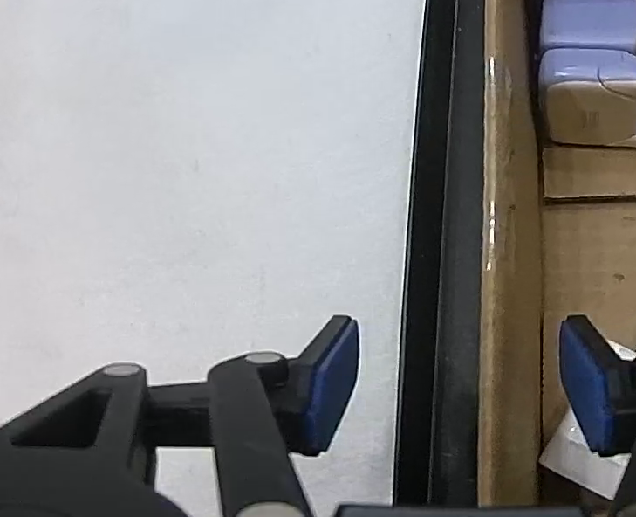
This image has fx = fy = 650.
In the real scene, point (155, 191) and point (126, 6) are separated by 15.6 cm, point to point.
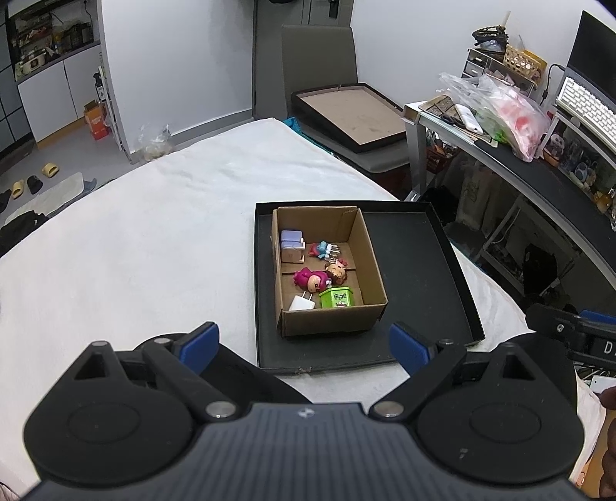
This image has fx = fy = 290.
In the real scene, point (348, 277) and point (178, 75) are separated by 160.0 cm, point to point.
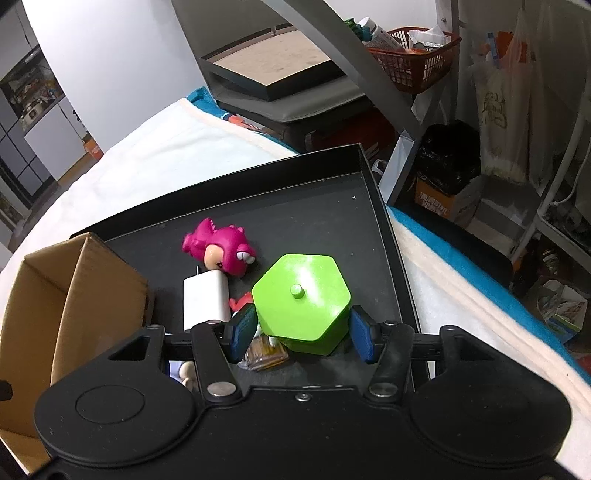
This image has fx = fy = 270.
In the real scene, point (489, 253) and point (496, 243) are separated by 30.6 cm, point to point.
